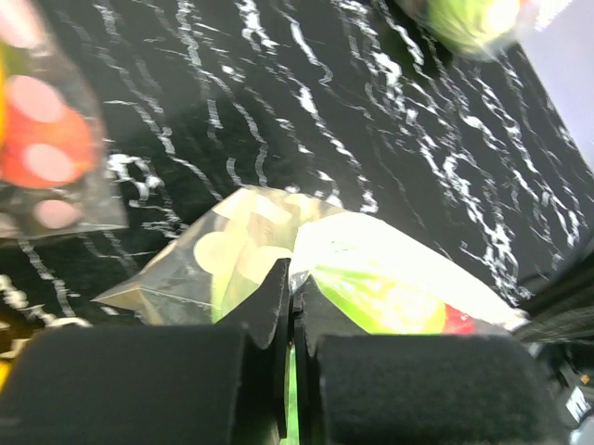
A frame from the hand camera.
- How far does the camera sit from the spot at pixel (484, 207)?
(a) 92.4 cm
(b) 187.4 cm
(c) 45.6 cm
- c
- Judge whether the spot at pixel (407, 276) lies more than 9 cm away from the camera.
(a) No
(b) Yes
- b
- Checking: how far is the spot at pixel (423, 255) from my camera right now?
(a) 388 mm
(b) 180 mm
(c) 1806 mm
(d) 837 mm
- b
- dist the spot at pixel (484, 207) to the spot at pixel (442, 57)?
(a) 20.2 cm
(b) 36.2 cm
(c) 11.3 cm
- a
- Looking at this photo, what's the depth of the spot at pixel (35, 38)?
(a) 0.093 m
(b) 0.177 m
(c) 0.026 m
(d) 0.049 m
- b
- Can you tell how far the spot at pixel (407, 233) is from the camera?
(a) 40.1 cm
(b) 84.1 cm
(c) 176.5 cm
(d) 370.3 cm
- a
